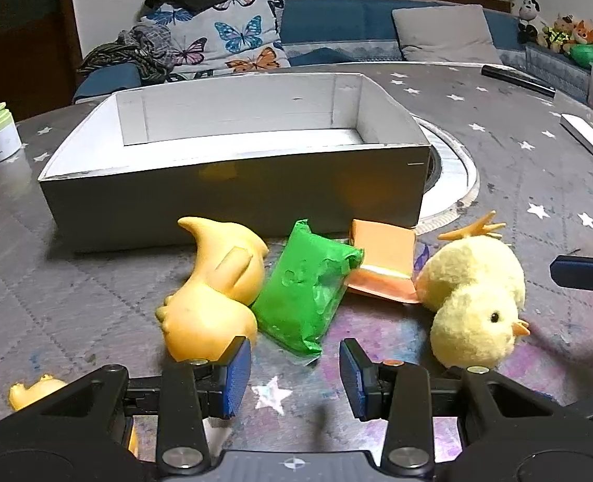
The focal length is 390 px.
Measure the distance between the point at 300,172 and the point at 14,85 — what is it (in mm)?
2420

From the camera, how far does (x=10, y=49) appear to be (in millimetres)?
1597

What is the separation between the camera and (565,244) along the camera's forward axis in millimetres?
273

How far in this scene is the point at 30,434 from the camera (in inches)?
2.21

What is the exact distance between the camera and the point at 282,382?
195mm

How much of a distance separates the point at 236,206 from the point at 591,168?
43.9 centimetres

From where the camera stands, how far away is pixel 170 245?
0.920ft

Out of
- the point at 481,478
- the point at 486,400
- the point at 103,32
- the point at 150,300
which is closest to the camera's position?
the point at 481,478

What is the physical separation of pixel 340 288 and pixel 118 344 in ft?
0.451

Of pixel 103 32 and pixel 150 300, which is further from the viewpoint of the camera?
pixel 103 32

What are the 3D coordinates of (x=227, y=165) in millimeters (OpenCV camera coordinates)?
(-43, -47, 236)

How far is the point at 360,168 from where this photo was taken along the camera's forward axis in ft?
0.824

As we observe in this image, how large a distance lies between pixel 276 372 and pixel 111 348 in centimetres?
10.2

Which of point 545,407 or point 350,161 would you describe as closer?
point 545,407

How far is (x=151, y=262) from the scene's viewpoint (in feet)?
0.881

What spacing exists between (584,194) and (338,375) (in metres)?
0.345

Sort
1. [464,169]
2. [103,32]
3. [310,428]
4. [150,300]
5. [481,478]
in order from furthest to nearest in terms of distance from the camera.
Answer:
[103,32], [464,169], [150,300], [310,428], [481,478]

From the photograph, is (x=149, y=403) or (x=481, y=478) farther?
(x=149, y=403)

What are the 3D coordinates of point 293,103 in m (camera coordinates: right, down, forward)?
(-0.004, -0.149, 0.402)

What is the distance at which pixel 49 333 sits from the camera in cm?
21.7

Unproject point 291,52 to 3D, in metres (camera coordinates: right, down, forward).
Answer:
(-0.028, -0.953, 1.805)

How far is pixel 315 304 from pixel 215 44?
1606 millimetres

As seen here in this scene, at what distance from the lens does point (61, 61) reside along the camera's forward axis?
1738mm
